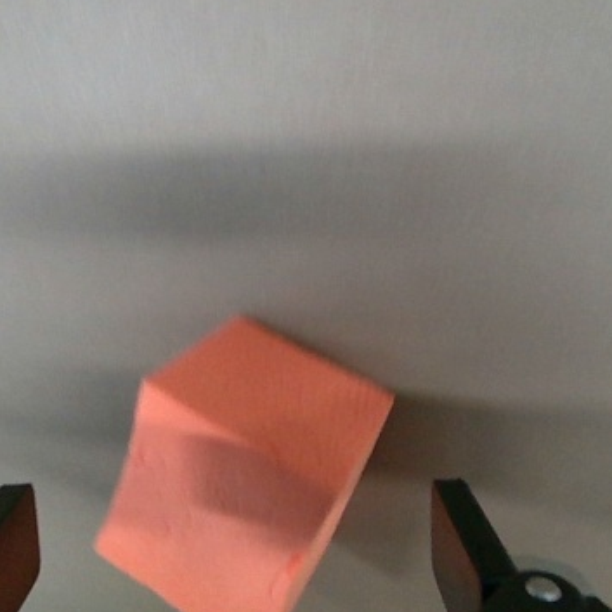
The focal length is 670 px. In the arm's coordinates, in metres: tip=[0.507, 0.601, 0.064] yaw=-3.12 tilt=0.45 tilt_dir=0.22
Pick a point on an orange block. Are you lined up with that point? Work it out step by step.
Orange block: pixel (241, 507)
Going straight down, the gripper lands at: (247, 481)
Error right in the image ≈ -0.002 m
Error up in the image ≈ -0.008 m
Image right, in the arm's axes = (cos(yaw), sin(yaw)) = (cos(-3.12), sin(-3.12)) = (-1.000, -0.022)
Image up, in the arm's axes = (-sin(yaw), cos(yaw)) = (0.022, -1.000)
Move = error right · image right + error up · image up = -0.002 · (-1.000, -0.022) + (-0.008) · (0.022, -1.000) = (0.002, 0.008) m
Goal = tip + move = (0.507, 0.601) + (0.002, 0.008) = (0.509, 0.609) m
Length of the move = √(0.002² + 0.008²) = 0.008 m
Lined up (within 0.02 m)? 0.008 < 0.02, so yes
